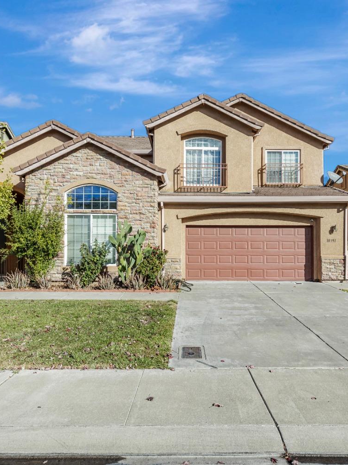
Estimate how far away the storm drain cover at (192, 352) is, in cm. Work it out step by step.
Edge pixels: (180, 352), (202, 352)
Physical size ≈ 34.8 cm
Size in pixels = 202 − 180 = 22 px
Focal length ≈ 390 px
Depth = focal length × physical size / size in pixels = 390 × 34.8 / 22 = 616.9 cm
